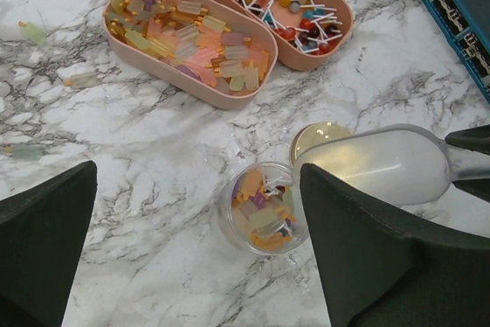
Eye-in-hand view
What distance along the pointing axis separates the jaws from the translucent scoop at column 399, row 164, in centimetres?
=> Only counting the approach direction, the translucent scoop at column 399, row 164 is forward of the fingertip plane by 4.9 cm.
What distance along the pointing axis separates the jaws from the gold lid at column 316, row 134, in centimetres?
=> Only counting the approach direction, the gold lid at column 316, row 134 is forward of the fingertip plane by 16.3 cm.
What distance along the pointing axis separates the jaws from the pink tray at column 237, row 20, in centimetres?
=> Only counting the approach direction, the pink tray at column 237, row 20 is forward of the fingertip plane by 26.6 cm.
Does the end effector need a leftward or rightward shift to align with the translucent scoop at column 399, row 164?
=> Relative to the end effector, the translucent scoop at column 399, row 164 falls on the right.
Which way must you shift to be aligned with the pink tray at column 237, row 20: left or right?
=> Relative to the end effector, the pink tray at column 237, row 20 falls on the right.
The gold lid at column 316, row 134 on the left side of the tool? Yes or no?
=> No
